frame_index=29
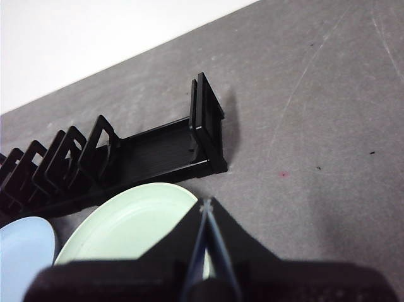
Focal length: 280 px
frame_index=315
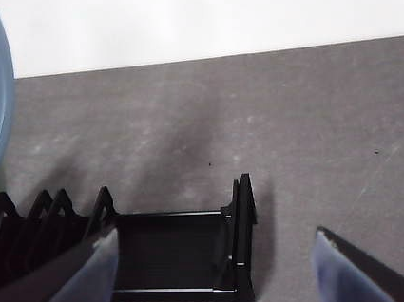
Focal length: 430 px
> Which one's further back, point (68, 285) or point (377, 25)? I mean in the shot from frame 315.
point (377, 25)
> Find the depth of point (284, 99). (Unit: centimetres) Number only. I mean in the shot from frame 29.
39.9
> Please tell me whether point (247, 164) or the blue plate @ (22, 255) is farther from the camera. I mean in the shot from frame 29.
blue plate @ (22, 255)
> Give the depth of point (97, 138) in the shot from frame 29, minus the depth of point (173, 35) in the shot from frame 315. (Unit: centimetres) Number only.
-40.3
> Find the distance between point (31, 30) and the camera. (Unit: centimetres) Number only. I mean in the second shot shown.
83.4
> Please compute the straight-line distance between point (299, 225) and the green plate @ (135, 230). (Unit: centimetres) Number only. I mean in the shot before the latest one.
19.7
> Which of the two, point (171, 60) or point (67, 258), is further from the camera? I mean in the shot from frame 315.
point (171, 60)
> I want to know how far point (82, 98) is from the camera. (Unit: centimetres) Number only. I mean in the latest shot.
80.4
